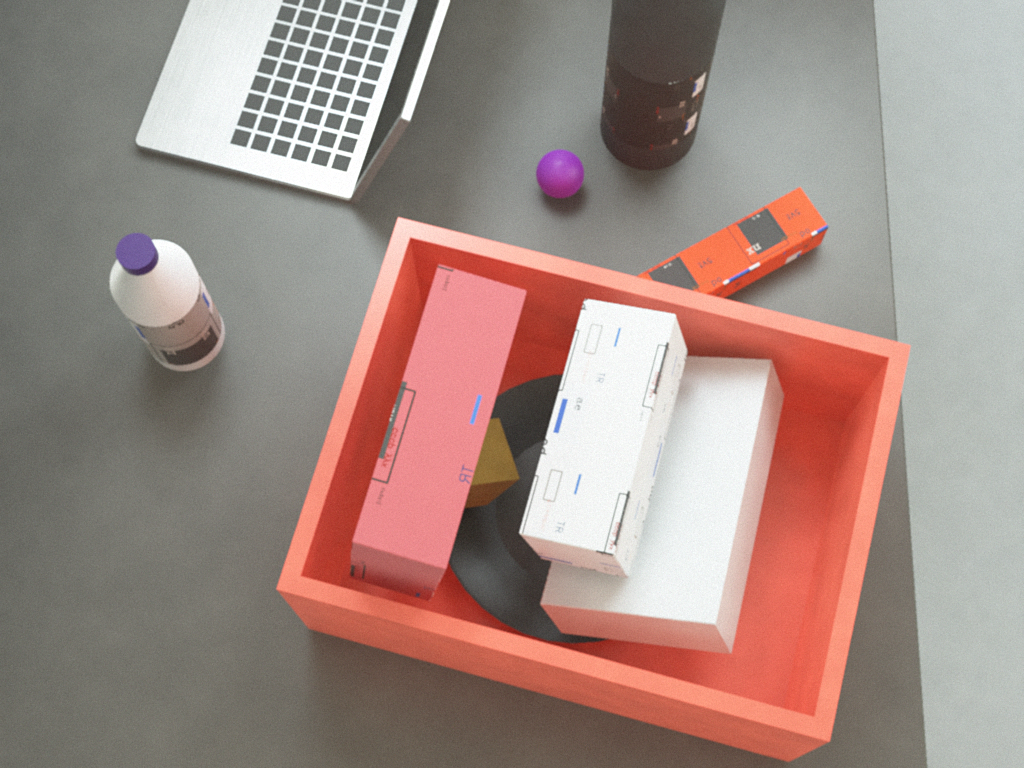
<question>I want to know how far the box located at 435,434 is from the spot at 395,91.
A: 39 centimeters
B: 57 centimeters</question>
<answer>A</answer>
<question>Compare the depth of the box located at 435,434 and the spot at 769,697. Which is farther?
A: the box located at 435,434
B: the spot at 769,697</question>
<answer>B</answer>
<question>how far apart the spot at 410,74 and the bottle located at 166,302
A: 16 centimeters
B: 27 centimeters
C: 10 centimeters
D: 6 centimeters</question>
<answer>B</answer>
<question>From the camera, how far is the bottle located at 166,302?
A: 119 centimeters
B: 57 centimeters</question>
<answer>A</answer>
